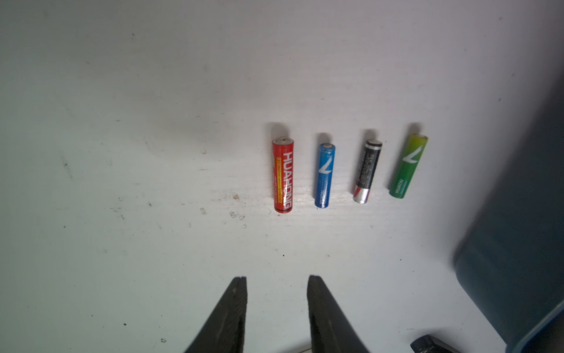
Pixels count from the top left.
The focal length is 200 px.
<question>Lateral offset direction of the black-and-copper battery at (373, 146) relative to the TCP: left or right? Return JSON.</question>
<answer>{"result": "right"}</answer>
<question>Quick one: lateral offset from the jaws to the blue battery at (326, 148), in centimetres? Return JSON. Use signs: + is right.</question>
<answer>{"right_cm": 2.9}</answer>
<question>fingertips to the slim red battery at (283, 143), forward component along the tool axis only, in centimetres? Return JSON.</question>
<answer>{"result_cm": 5.1}</answer>
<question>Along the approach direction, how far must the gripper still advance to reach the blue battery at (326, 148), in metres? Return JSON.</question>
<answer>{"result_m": 0.055}</answer>
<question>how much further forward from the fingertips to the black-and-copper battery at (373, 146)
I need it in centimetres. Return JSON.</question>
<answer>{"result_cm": 5.6}</answer>
